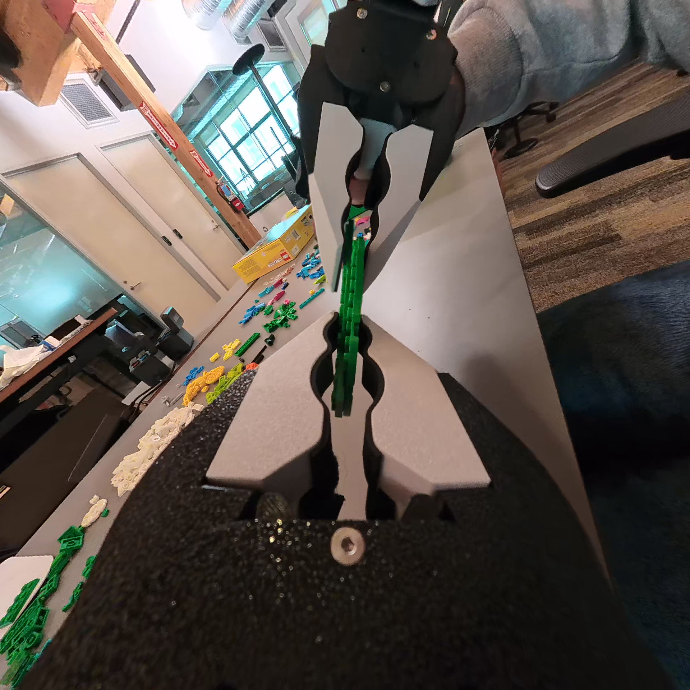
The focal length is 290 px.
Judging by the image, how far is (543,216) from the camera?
1.59 meters

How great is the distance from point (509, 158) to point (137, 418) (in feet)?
10.64

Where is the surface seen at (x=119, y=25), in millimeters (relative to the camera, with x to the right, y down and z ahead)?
(-2850, -4042, 3665)

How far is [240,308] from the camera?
649 mm

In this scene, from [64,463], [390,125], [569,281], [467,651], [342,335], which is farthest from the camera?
[569,281]

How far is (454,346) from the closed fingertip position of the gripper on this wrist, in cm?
10.2

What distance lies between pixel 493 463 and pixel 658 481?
0.26 meters

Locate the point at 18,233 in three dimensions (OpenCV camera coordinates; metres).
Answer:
(-3.423, -1.174, 3.035)

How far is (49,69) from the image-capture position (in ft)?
9.84

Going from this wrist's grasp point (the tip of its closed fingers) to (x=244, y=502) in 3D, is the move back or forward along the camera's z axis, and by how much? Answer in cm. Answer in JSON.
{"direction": "back", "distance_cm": 9.3}

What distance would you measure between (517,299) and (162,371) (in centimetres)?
60.9

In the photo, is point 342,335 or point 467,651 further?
point 342,335

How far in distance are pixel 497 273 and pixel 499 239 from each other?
0.06m

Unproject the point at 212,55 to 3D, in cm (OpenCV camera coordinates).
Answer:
(-181.4, -395.6, 395.6)

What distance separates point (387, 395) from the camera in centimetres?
8.5

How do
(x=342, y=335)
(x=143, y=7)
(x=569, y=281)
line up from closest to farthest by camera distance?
(x=342, y=335) < (x=569, y=281) < (x=143, y=7)

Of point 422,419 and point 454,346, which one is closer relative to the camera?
point 422,419

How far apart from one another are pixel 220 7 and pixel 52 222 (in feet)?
11.42

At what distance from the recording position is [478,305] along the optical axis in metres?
0.23

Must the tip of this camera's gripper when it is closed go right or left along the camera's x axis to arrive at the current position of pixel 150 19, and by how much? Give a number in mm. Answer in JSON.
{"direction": "left", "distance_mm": 2405}

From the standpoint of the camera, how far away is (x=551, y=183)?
1.139 feet

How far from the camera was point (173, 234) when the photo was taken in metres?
4.32

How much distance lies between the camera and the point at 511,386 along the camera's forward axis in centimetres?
16.6

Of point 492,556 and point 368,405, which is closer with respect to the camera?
point 492,556

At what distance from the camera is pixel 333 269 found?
0.16 m

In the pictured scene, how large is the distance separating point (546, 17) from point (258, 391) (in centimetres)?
33.2

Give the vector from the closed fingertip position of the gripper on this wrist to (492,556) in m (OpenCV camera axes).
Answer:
(0.024, 0.051, -0.104)
